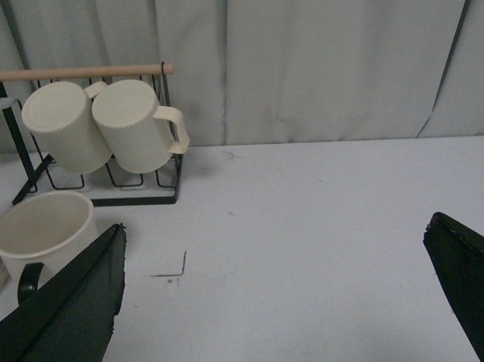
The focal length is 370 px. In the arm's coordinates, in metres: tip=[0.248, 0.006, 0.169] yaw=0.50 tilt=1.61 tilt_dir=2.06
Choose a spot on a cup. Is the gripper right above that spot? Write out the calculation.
Cup: pixel (40, 227)
Going straight down, the gripper lands: below the picture
Gap right in the picture ≈ -0.224 m
Gap up in the picture ≈ 0.237 m
Picture right, in the arm's axes = (cos(yaw), sin(yaw)) = (cos(0.50), sin(0.50)) = (0.878, 0.479)
Picture up, in the arm's axes = (-sin(yaw), cos(yaw)) = (-0.479, 0.878)
Move = gap right · picture right + gap up · picture up = -0.224 · (0.878, 0.479) + 0.237 · (-0.479, 0.878) = (-0.310, 0.101) m
New position = tip + move = (0.248, 0.006) + (-0.310, 0.101) = (-0.062, 0.107) m
Length of the move = √((-0.310)² + 0.101²) = 0.326 m
Lined up (within 0.02 m)? 0.326 ≥ 0.02, so no
